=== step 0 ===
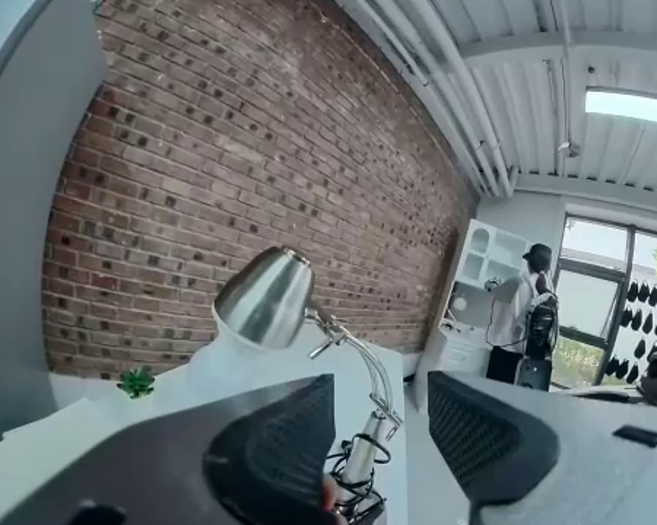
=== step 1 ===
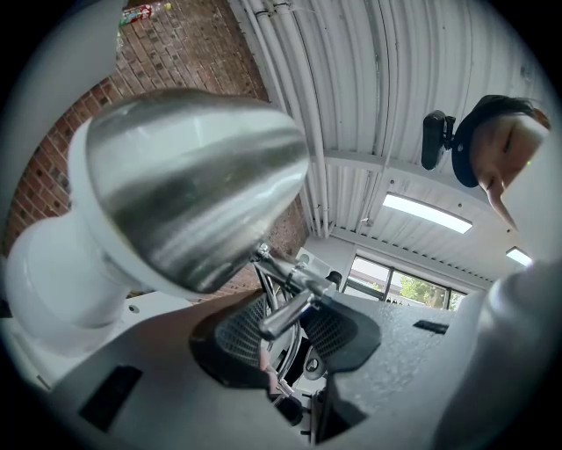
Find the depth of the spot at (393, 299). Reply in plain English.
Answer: Maybe 7.0 feet.
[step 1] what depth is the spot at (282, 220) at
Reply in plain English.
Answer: 6.3 feet, roughly.
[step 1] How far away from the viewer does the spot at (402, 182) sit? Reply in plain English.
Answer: The spot at (402, 182) sits about 4.3 feet away.
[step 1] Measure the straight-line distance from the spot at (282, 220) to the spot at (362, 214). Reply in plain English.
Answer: ~5.0 feet
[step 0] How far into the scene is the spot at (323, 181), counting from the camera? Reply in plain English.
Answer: About 3.8 feet.
